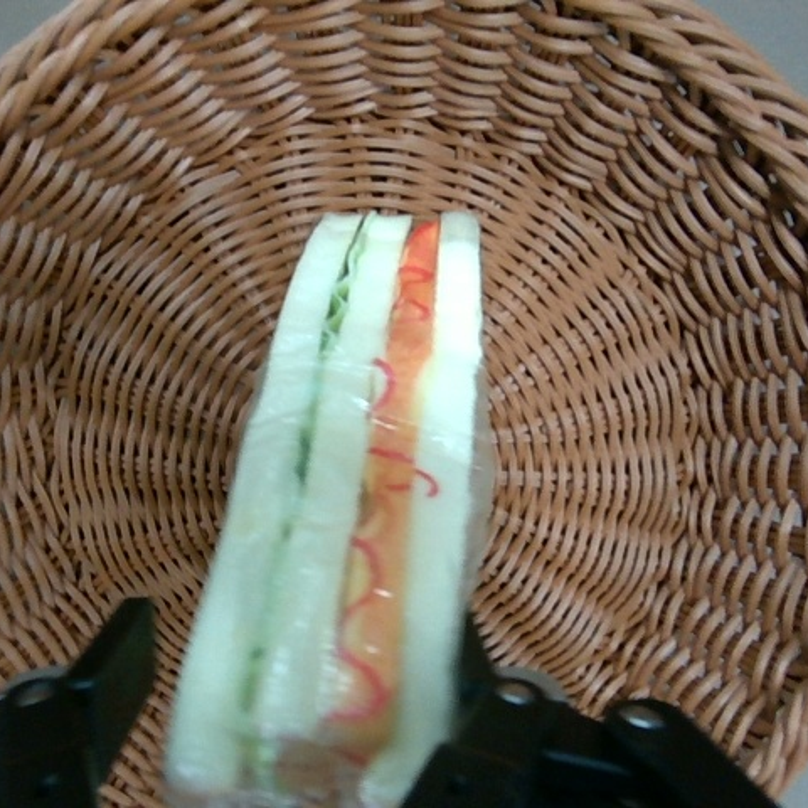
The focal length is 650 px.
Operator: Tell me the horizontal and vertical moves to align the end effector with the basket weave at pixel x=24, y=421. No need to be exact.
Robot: 4 inches left and 2 inches up
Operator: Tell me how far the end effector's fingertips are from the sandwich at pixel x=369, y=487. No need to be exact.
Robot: 2 inches
